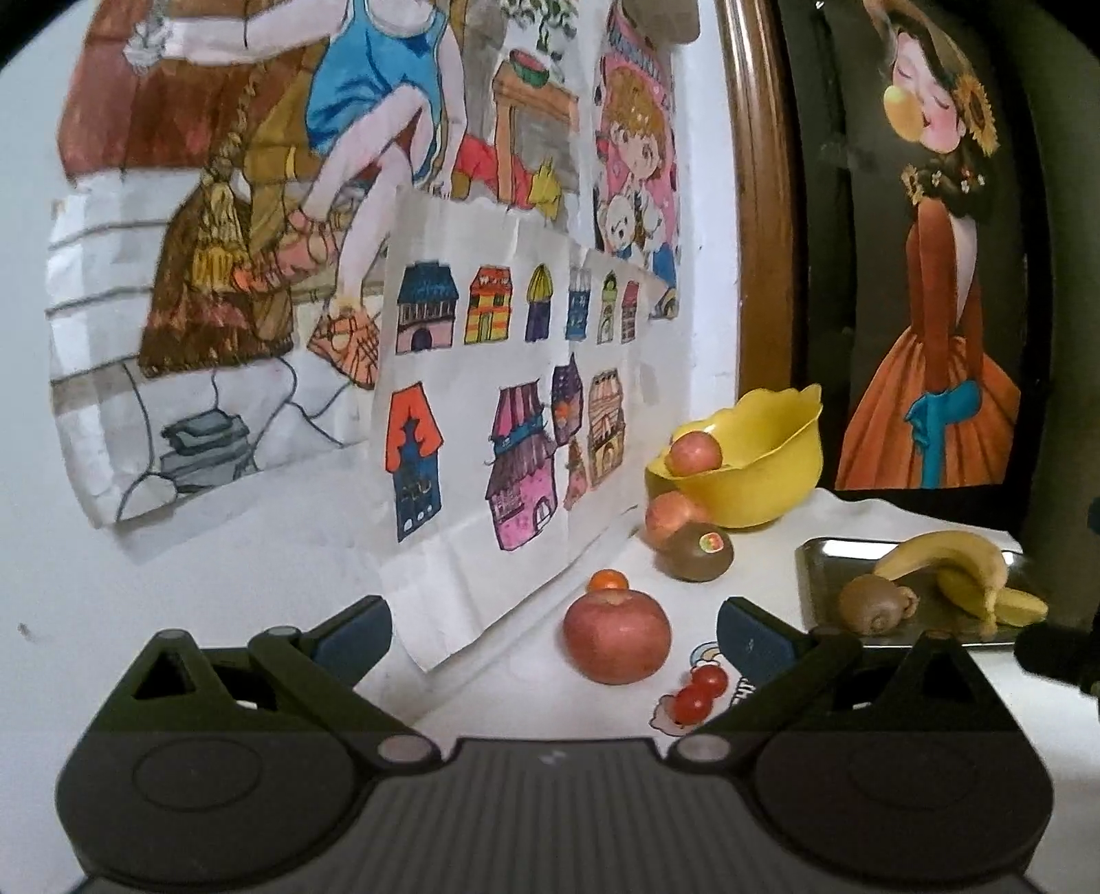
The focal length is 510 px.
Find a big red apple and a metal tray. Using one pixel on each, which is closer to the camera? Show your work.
Big red apple: pixel (617, 637), depth ≈ 30.9 cm
Metal tray: pixel (817, 563), depth ≈ 47.1 cm
Compare the depths: 30.9 < 47.1
Closer to the camera: big red apple
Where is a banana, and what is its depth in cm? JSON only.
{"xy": [959, 563], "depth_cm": 35.7}
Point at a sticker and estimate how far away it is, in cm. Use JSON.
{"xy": [713, 543], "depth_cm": 44.3}
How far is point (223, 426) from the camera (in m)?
0.169
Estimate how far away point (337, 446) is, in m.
0.223
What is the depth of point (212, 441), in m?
0.165
